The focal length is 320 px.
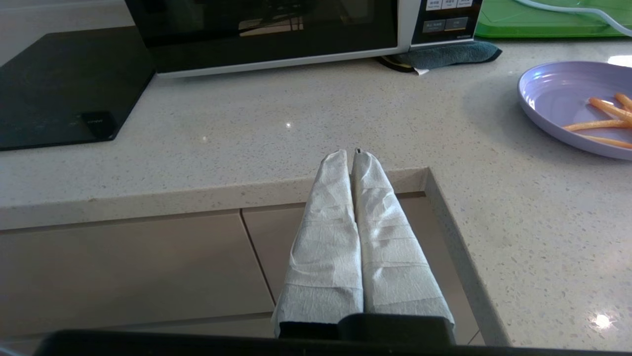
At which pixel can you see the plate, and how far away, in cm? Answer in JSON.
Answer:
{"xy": [578, 106], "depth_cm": 38.7}

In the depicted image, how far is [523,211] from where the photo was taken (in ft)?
0.95

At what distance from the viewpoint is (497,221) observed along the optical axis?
0.931 ft

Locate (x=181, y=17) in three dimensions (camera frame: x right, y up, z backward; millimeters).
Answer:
(-180, 214, -421)

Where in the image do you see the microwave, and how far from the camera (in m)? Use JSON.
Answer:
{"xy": [266, 34], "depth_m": 0.445}

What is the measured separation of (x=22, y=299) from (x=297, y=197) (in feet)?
1.41

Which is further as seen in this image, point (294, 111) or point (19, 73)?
point (19, 73)

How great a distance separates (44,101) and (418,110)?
56.7 cm

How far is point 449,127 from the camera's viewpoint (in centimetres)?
37.9

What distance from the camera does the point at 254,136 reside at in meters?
0.40

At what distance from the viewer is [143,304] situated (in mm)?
488

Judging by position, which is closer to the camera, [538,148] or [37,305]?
[538,148]

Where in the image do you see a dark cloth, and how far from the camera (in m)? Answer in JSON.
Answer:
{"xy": [444, 53], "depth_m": 0.479}

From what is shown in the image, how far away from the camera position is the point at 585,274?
243mm

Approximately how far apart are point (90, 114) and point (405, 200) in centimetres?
45.1

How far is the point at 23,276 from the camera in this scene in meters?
0.40

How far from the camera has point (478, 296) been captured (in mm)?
248

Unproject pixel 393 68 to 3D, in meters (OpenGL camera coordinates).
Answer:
(0.118, 0.169, -0.490)

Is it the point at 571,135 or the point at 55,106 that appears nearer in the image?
the point at 571,135

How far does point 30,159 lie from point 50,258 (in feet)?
0.41
